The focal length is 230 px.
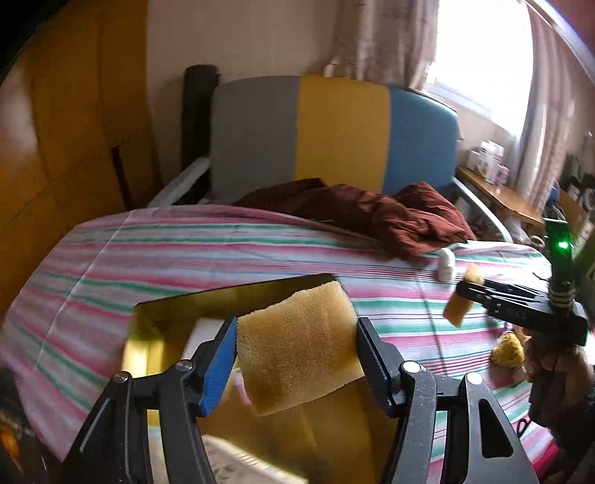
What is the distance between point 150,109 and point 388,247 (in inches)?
56.25

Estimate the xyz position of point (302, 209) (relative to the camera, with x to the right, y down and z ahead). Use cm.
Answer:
(1.3, -11.5, 50.5)

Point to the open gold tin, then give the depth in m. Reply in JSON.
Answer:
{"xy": [148, 317], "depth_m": 0.262}

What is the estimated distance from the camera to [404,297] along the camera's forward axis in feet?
1.09

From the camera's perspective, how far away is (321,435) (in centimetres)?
18.9

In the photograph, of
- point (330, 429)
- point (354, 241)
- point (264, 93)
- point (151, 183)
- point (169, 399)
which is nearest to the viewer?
point (169, 399)

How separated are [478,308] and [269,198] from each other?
598mm

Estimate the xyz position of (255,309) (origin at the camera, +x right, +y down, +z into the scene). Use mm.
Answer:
(-56, 67, 304)

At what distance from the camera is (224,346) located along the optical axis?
3.65 inches

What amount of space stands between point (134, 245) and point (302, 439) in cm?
48.3

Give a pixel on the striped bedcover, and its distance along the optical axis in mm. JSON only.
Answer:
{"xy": [185, 253], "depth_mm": 396}

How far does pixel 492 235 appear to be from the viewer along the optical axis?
647 mm

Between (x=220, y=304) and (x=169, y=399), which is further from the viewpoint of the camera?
(x=220, y=304)

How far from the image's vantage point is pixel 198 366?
7.2 cm

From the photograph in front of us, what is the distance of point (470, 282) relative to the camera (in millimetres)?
201

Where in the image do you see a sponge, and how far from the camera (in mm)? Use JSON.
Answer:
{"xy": [297, 346], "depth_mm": 110}

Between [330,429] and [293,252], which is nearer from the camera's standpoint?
[330,429]

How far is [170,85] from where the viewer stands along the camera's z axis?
837mm

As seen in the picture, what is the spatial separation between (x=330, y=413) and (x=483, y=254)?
1.717 feet

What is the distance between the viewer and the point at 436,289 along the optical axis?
13.77 inches
